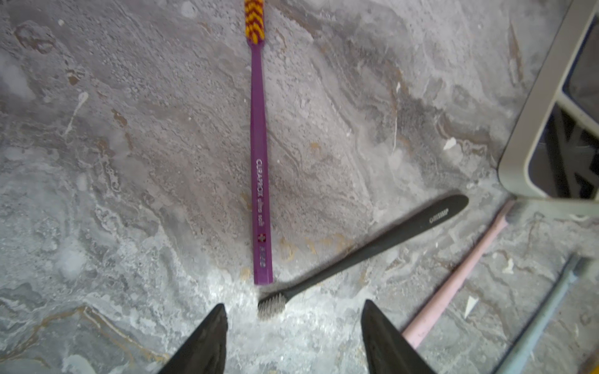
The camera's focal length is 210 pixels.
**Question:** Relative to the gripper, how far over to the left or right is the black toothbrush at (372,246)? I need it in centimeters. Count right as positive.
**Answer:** 6.0

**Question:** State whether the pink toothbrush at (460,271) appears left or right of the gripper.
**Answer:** right

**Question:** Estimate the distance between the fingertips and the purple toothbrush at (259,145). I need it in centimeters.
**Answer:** 9.6

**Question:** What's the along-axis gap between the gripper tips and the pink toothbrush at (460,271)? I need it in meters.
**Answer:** 0.063

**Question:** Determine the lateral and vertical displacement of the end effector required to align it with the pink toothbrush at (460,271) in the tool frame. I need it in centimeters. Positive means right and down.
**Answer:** (13.6, 4.4)

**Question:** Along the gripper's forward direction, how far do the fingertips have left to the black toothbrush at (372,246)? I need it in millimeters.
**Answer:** 63

